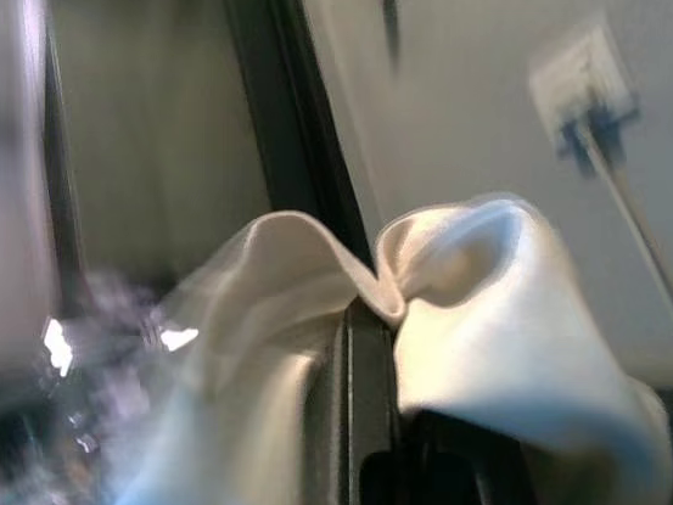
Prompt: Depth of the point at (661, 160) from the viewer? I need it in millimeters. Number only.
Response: 417

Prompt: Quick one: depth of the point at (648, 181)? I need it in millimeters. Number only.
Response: 426

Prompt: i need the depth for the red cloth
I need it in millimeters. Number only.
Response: No red cloth visible

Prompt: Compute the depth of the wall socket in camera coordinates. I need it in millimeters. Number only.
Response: 456

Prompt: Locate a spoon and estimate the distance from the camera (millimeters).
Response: Not in view

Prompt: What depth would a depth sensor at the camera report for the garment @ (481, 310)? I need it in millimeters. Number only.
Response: 72

